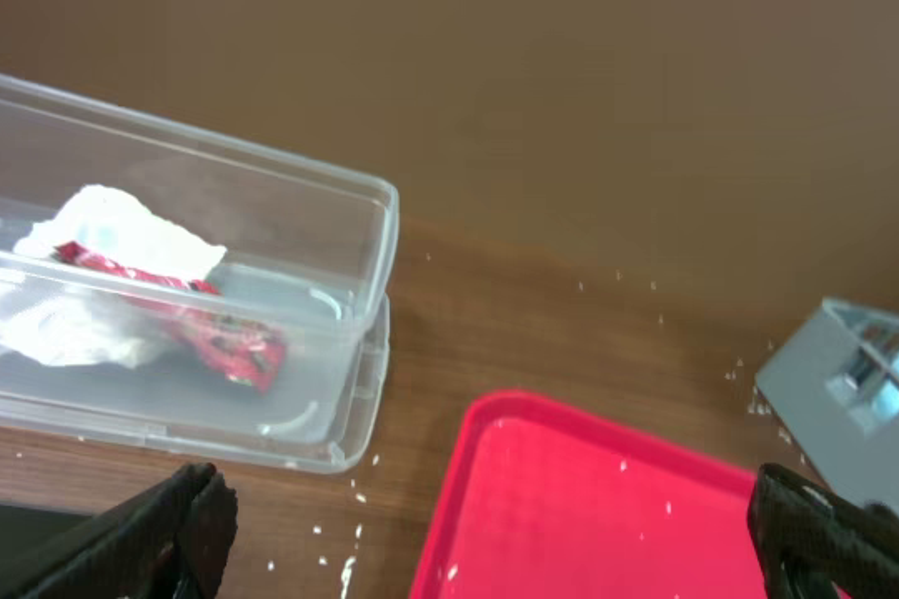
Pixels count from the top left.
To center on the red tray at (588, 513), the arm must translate right.
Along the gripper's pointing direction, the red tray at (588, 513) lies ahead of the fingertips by seven inches.
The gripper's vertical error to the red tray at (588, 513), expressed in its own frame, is eight inches down.
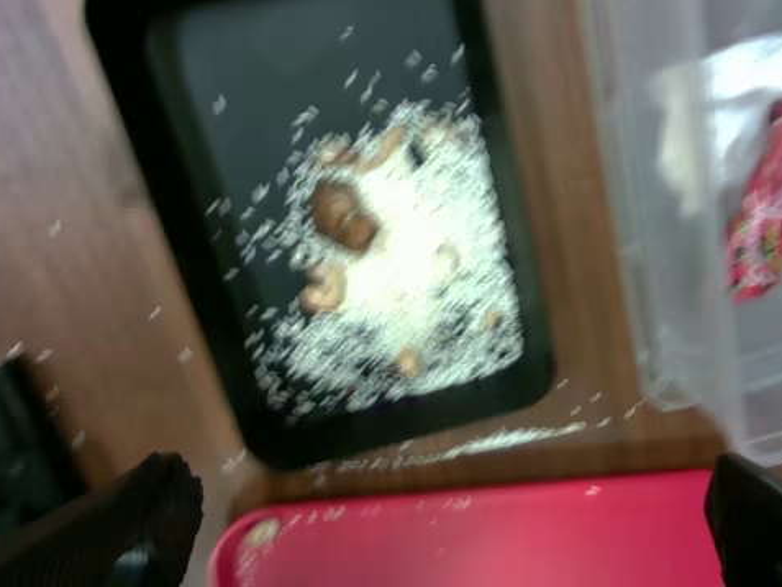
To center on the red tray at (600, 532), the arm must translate right.
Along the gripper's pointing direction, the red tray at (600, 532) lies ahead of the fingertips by eight inches.
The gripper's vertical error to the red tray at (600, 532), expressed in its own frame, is ten inches down.
